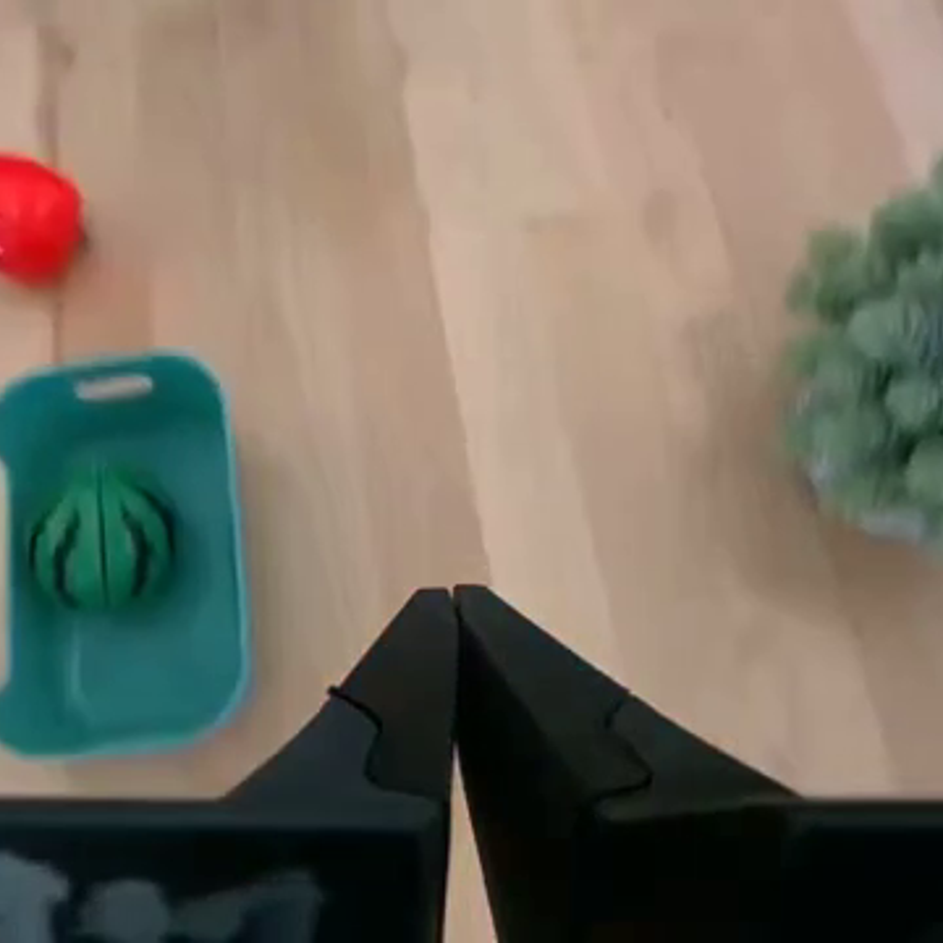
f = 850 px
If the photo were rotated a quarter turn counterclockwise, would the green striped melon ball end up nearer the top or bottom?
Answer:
Bottom
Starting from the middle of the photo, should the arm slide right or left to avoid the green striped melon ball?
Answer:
Right
